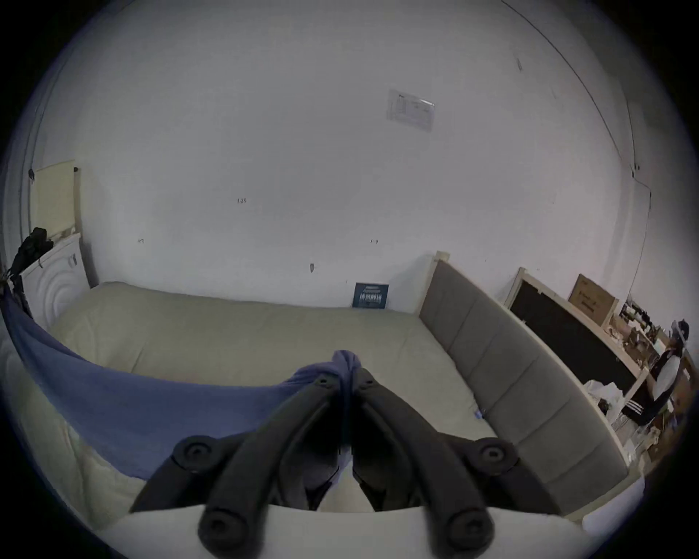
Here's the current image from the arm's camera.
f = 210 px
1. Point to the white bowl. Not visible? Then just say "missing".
missing
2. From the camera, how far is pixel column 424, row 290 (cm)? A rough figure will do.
102
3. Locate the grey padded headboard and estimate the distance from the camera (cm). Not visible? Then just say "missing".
column 511, row 378, 43 centimetres
